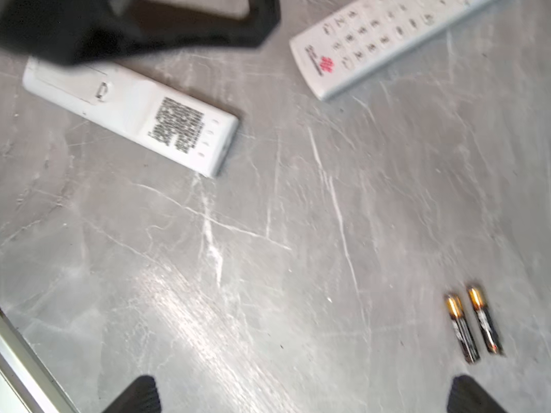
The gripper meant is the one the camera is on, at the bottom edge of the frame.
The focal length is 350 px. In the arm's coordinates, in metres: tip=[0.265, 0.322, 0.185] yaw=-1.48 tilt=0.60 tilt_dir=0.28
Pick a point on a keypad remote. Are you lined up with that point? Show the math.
Keypad remote: at (411, 5)
Spot straight below the gripper: (334, 296)
Error right in the image ≈ 0.059 m
Error up in the image ≈ 0.199 m
Image right, in the arm's axes = (cos(yaw), sin(yaw)) = (cos(-1.48), sin(-1.48)) = (0.091, -0.996)
Image up, in the arm's axes = (-sin(yaw), cos(yaw)) = (0.996, 0.091)
Move = error right × image right + error up × image up = 0.059 × (0.091, -0.996) + 0.199 × (0.996, 0.091) = (0.204, -0.041) m
Goal = tip + move = (0.265, 0.322) + (0.204, -0.041) = (0.469, 0.281) m
Length of the move = √(0.204² + (-0.041)²) = 0.208 m
Lined up (within 0.02 m)? 0.208 ≥ 0.02, so no
